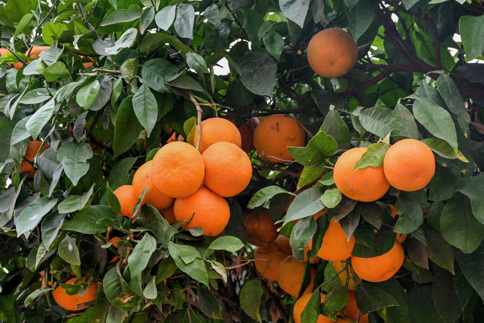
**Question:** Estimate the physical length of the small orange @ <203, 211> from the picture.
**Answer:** I'd put the small orange @ <203, 211> at 7.6 centimetres.

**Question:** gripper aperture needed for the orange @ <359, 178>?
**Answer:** Looks like 7.1 centimetres.

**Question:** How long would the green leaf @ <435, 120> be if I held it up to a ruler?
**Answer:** Somewhere around 7.9 centimetres.

